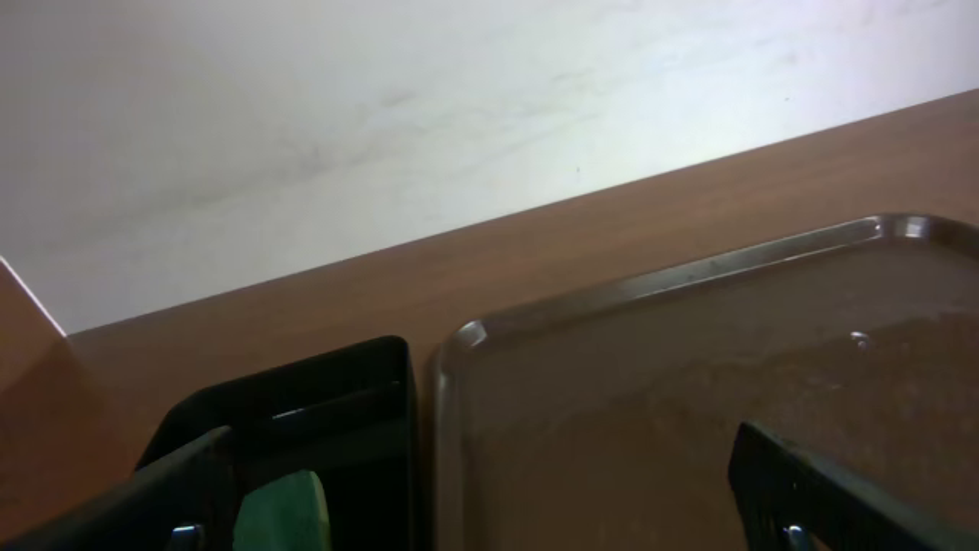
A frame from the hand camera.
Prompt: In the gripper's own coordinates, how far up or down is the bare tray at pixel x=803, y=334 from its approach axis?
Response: 10.8 centimeters down

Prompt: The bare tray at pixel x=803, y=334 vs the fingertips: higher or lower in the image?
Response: higher

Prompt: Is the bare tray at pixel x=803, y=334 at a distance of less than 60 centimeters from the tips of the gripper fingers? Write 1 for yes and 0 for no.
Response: 1

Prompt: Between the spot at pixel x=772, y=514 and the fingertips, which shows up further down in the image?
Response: the spot at pixel x=772, y=514

